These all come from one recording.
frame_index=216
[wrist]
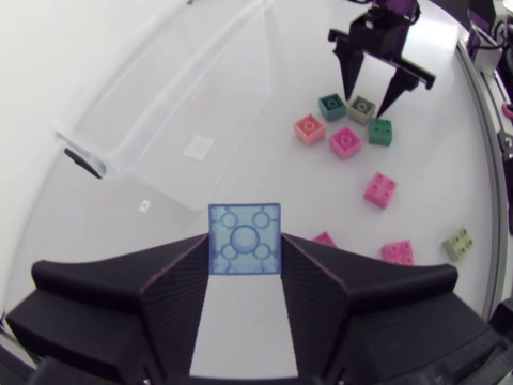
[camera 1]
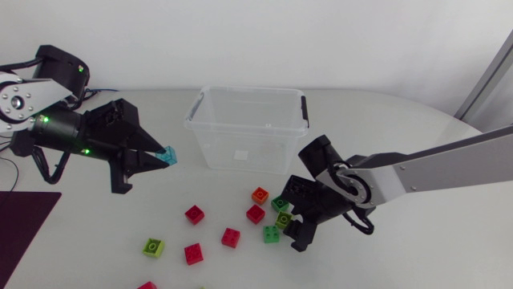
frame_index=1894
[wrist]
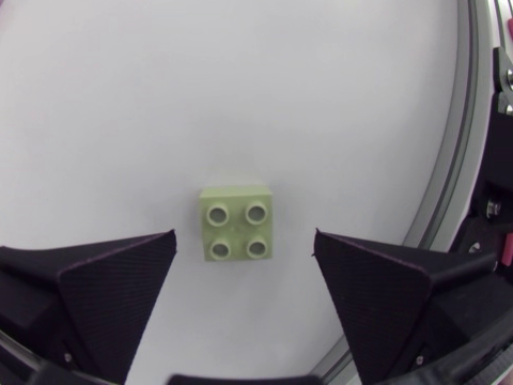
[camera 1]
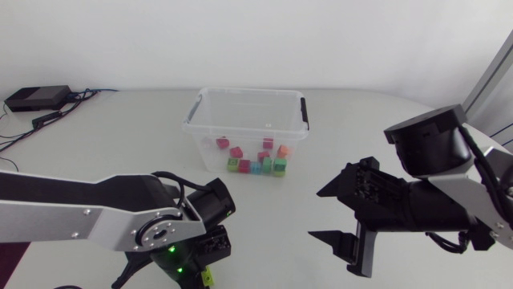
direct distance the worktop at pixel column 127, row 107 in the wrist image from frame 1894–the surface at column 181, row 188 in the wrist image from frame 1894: 5.1 cm.
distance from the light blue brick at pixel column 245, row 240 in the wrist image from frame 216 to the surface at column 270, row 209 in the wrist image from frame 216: 1.7 cm.
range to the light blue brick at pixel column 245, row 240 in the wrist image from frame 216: 10.2 cm.
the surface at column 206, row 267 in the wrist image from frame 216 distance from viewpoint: 9.5 cm.
